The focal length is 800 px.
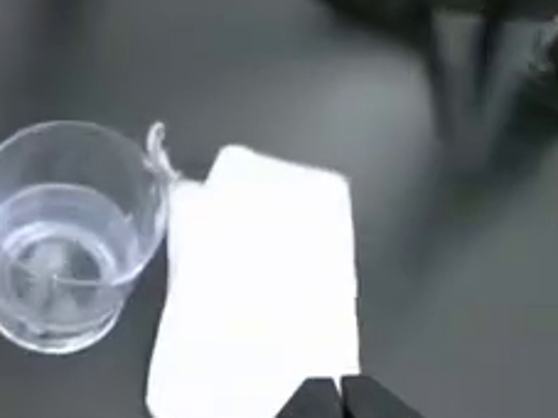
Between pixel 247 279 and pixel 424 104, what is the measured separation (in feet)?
0.627

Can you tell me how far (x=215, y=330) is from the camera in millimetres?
370

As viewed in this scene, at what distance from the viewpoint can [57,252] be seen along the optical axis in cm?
37.3

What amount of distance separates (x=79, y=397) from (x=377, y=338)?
0.157 m

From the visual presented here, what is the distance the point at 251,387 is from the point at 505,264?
187mm

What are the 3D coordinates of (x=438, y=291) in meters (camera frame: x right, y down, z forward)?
(0.089, 0.047, 0.445)

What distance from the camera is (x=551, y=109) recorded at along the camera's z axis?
551mm

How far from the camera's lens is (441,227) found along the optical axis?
468mm

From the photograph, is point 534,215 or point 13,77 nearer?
point 13,77

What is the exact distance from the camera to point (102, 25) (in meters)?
0.460

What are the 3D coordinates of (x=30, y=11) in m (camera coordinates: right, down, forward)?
(-0.139, -0.110, 0.449)

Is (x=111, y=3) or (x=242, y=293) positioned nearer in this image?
(x=242, y=293)

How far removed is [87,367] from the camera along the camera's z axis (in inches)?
14.07

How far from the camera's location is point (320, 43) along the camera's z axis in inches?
20.12

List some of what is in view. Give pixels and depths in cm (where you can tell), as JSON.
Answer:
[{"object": "cloth", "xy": [254, 306], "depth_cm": 38.7}, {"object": "clear cup", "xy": [52, 256]}]

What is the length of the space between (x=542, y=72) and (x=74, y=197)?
0.332 meters

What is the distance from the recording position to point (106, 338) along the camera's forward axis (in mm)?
367
